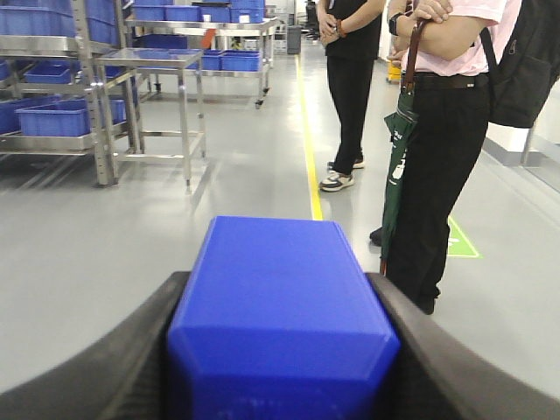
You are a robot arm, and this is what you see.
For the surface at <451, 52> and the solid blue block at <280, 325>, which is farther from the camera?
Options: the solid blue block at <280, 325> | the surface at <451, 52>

the surface at <451, 52>

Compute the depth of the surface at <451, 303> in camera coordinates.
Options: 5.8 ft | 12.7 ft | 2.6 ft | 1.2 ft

5.8 ft

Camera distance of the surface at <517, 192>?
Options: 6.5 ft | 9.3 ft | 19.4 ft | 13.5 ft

9.3 ft

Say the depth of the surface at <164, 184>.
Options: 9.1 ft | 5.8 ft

9.1 ft

